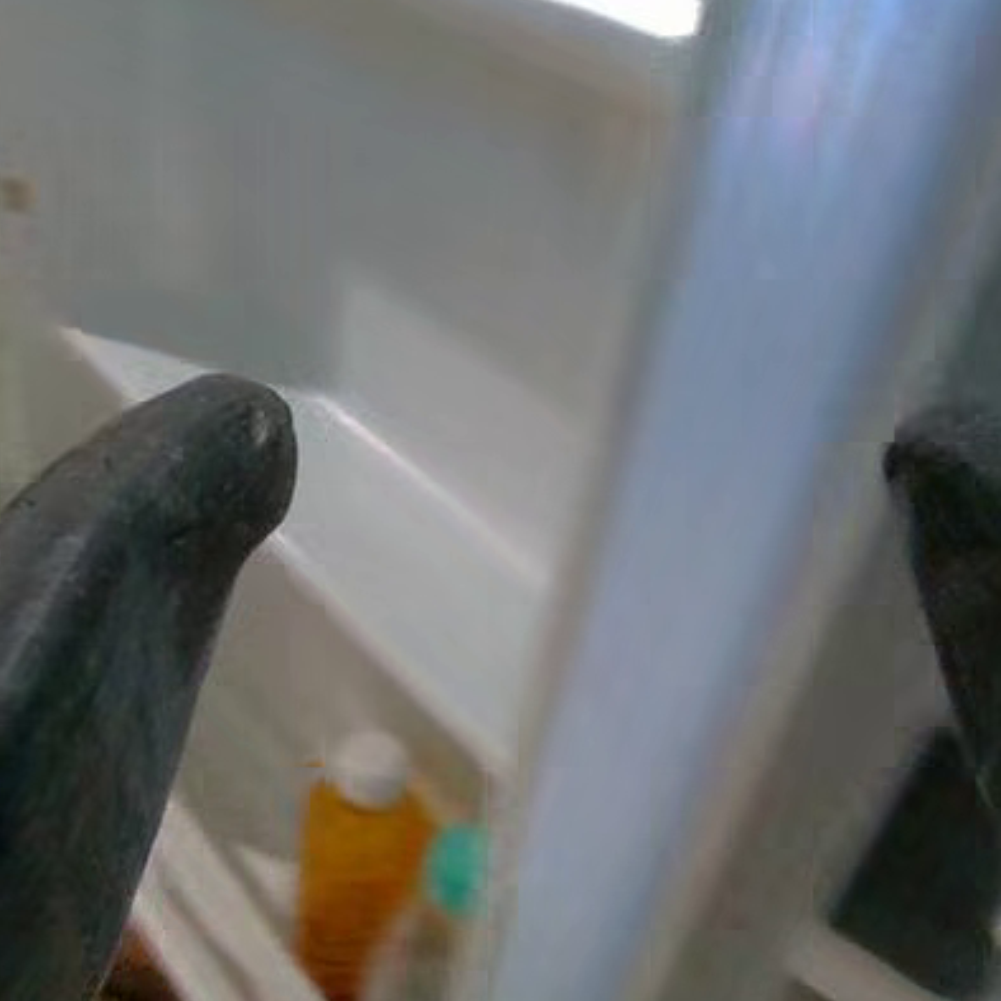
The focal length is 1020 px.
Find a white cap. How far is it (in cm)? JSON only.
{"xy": [372, 763], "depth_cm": 45.9}
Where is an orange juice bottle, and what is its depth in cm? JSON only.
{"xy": [367, 832], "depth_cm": 45.6}
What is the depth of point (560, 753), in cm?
26.7
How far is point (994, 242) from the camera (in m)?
0.205
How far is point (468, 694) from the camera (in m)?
0.337
